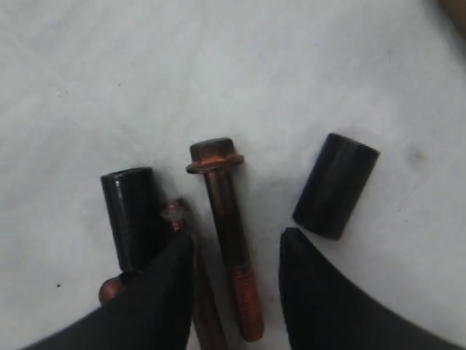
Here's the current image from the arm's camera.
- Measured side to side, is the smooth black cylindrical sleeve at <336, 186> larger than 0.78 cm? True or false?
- true
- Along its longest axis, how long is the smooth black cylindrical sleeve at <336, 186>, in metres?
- 0.034 m, roughly.
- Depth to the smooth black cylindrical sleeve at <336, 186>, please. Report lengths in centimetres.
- Around 11.9 cm.
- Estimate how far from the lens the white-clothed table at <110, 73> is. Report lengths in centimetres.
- Maybe 13.1 cm.
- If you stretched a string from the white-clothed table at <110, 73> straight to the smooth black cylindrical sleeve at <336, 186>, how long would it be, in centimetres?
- Around 9.0 cm.
